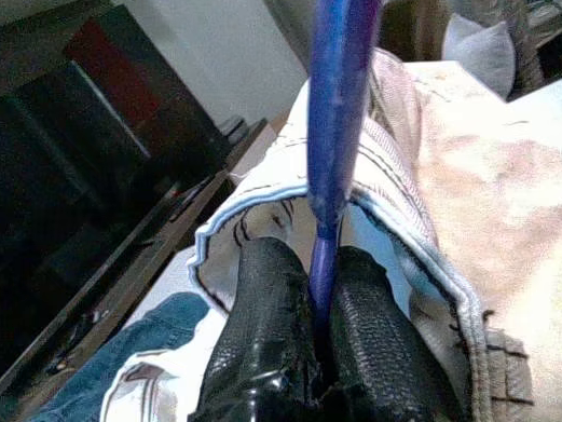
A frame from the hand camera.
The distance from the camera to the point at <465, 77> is 10.7 inches.
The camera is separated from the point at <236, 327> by 2.7 inches.
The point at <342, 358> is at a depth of 2.5 inches.
